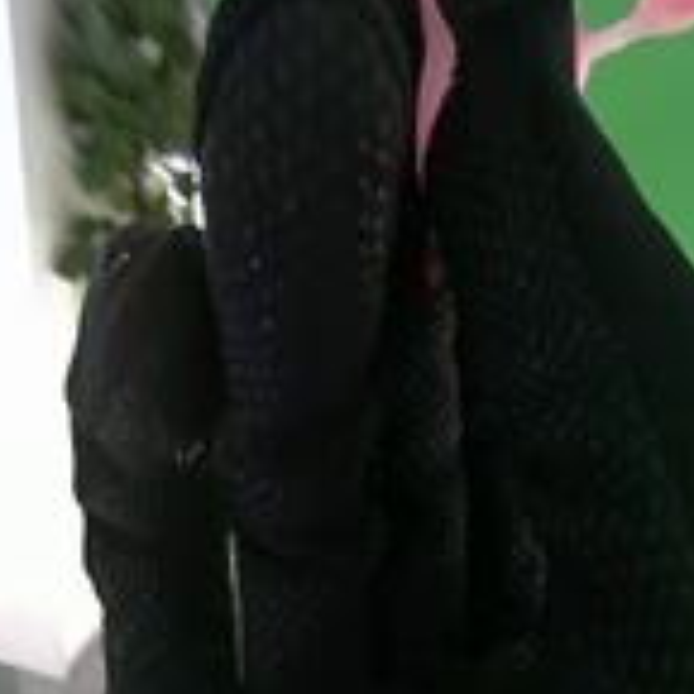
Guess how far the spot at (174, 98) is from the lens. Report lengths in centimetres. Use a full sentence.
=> The spot at (174, 98) lies at roughly 274.2 centimetres from the camera.
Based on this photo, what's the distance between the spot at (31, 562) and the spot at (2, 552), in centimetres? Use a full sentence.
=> The segment joining the spot at (31, 562) and the spot at (2, 552) has a length of 15.5 centimetres.
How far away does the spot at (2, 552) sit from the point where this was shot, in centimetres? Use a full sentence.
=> The depth of the spot at (2, 552) is 279.9 centimetres.
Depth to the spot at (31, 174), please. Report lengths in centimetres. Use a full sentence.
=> The estimated depth of the spot at (31, 174) from the camera is 258.0 centimetres.
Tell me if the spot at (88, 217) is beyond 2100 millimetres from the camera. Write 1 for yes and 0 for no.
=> 1
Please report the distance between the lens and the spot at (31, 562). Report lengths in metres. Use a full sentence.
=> From the viewpoint of this photo, the spot at (31, 562) is 2.787 metres away.
